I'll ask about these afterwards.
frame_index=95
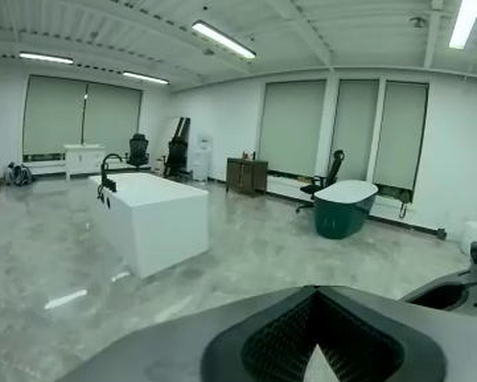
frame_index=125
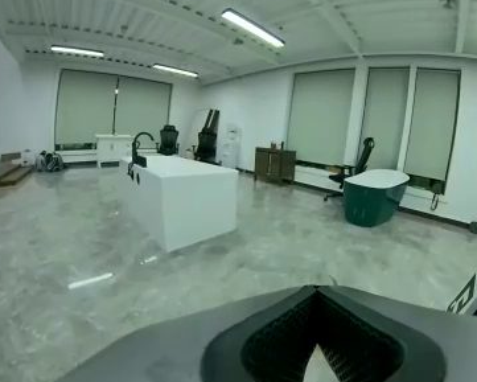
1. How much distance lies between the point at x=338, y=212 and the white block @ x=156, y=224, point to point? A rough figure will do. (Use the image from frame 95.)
1.8 m
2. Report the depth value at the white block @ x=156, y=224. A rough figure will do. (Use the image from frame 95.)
1.6 m
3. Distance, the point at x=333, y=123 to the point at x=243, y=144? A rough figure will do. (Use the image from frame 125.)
2.6 m
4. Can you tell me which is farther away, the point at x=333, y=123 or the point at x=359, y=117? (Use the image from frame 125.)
the point at x=333, y=123
